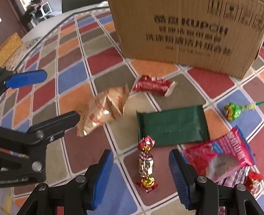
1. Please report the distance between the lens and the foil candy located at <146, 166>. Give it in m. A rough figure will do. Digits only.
0.14
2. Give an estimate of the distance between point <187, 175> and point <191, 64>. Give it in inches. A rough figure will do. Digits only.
8
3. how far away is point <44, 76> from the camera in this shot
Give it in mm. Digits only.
154
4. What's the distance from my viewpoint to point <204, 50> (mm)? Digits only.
176
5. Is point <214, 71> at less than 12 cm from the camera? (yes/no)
No
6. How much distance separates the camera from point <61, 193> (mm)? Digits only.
65
